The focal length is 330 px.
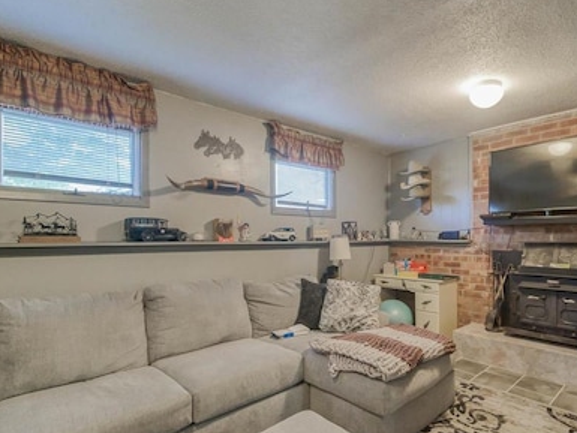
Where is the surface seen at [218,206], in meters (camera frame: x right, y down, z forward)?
(-0.56, -0.07, 3.19)

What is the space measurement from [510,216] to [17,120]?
12.8 feet

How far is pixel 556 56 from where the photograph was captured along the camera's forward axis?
1.89 meters

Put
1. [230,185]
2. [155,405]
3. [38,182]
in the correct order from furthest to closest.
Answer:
[230,185] > [38,182] > [155,405]

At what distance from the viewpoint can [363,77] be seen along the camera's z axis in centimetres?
244

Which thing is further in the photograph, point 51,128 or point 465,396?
point 51,128

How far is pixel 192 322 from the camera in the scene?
7.93 feet

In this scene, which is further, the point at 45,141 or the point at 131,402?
the point at 45,141

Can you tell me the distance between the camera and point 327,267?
3709 mm

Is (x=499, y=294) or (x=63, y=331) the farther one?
(x=499, y=294)

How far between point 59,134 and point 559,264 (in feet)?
13.4

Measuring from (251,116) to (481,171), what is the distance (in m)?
2.51

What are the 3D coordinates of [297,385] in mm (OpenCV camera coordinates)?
(88, 1121, 2137)

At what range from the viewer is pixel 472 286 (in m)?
3.31

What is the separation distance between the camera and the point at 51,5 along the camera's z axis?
2.04 m

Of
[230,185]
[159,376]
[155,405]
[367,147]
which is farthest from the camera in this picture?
[367,147]

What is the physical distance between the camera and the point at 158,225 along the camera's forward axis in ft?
9.08

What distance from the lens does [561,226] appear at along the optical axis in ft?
8.76

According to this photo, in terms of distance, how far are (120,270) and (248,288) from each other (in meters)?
0.90

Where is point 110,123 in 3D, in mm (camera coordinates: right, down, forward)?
(-1178, -630, 2710)

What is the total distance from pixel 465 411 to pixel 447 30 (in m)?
2.43

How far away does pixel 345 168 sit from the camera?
4073 millimetres

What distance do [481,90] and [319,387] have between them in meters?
2.35
